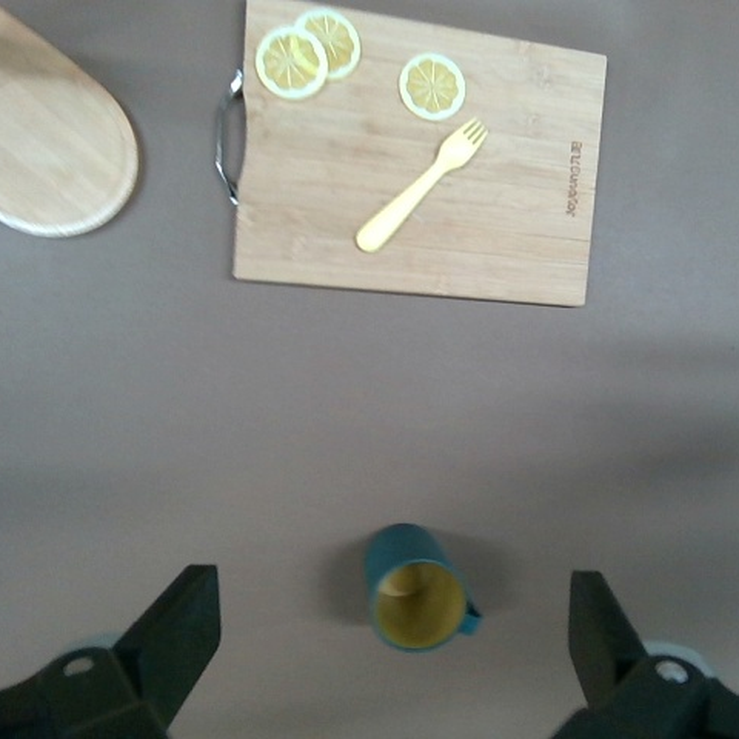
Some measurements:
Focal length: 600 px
The distance from the fingertips to the cup is 43.2 centimeters.
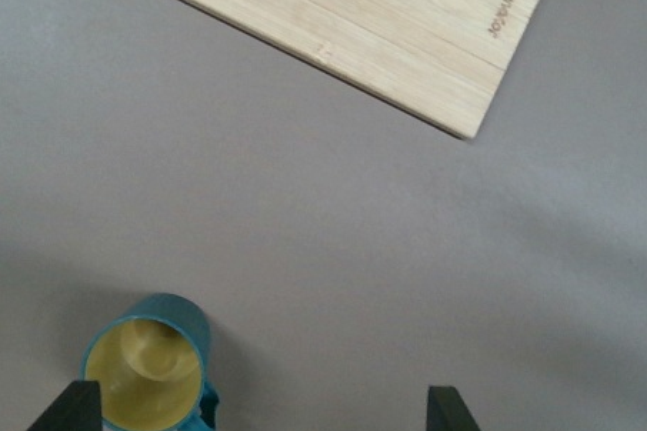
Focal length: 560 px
The distance from the fingertips to the cup is 32.3 centimeters.
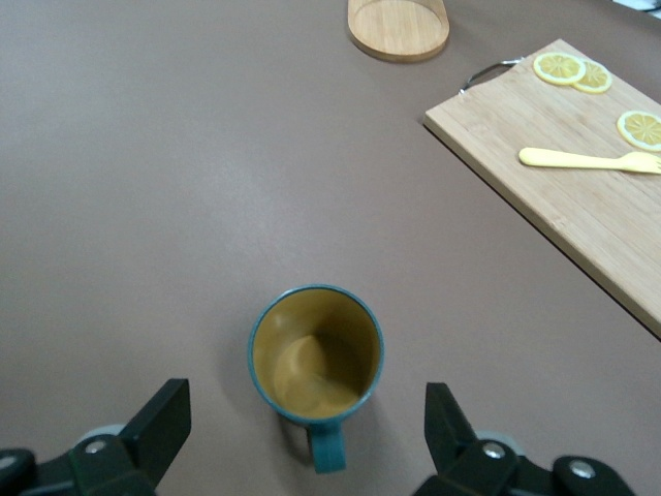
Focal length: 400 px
The distance from the fingertips to the cup is 16.9 centimeters.
